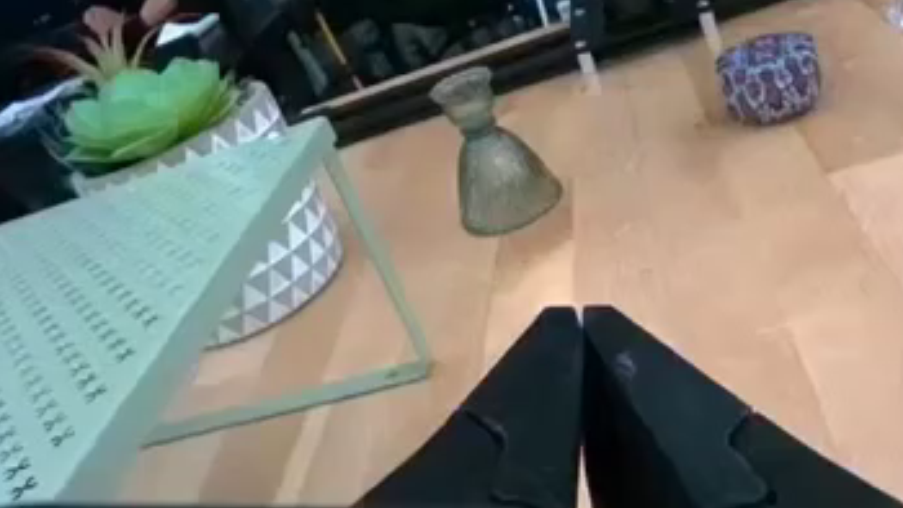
Question: In an upside-down mirrored copy of this picture, flipped only top to bottom, which half holds the part of the white patterned pot at (x=295, y=269): right or left?
1: right 2: left
Answer: 2: left

Question: Laying a cloth over one half of the frame, left or right, which half leaves the small purple patterned holder at (x=764, y=68) uncovered?
1: right 2: left
Answer: 2: left

Question: Would the small purple patterned holder at (x=764, y=68) be right of centre in a horizontally flipped copy of this image?
1: no 2: yes
Answer: 1: no

